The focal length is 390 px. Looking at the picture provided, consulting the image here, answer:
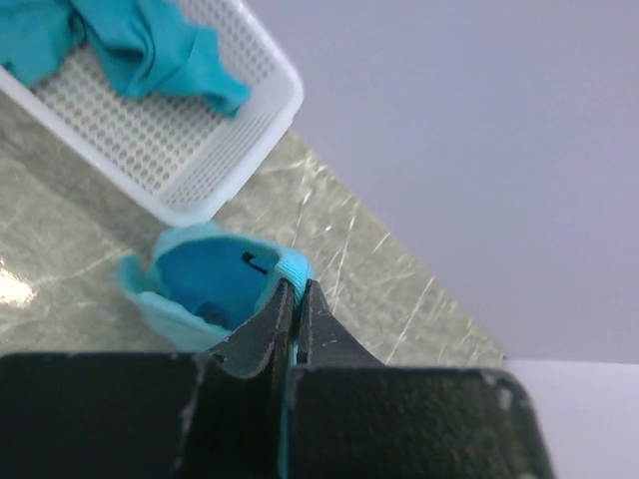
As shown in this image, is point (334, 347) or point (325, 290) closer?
point (334, 347)

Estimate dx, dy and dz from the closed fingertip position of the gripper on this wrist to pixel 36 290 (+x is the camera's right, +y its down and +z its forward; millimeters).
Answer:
(-255, 28, 209)

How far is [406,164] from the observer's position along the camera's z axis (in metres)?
0.58

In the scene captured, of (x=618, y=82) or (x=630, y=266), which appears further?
(x=630, y=266)

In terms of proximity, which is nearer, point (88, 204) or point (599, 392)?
point (88, 204)

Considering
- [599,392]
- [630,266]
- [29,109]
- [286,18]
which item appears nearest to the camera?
[29,109]

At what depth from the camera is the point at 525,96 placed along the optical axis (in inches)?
17.00

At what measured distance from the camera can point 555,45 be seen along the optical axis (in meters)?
0.38

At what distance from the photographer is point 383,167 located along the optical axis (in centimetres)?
60.0

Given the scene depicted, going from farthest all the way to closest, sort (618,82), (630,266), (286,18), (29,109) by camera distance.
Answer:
1. (630,266)
2. (286,18)
3. (618,82)
4. (29,109)

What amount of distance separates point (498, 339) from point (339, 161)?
0.58 metres

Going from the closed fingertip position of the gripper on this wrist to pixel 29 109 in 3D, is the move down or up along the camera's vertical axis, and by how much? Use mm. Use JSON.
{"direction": "up", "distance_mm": 117}

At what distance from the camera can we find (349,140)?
0.58 metres

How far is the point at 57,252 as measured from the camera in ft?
1.23

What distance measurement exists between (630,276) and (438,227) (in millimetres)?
291

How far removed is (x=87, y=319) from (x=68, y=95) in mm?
231

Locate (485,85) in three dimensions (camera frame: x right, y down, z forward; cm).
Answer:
(19.0, -17.8, 44.0)

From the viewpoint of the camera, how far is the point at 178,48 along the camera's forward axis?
393mm

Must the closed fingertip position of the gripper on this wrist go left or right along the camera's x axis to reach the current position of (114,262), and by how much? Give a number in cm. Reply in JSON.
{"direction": "left", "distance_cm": 20.7}

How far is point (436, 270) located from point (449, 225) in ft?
0.48

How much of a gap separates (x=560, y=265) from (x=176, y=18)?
0.64 m

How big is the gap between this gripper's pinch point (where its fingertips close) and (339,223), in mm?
491

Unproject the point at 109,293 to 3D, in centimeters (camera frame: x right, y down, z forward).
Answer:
(-21.4, 5.3, 39.8)

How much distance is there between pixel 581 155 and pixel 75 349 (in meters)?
0.59

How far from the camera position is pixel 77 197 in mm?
394

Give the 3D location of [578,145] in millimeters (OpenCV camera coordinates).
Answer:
(306, -114, 454)

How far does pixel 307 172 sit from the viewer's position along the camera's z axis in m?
0.61
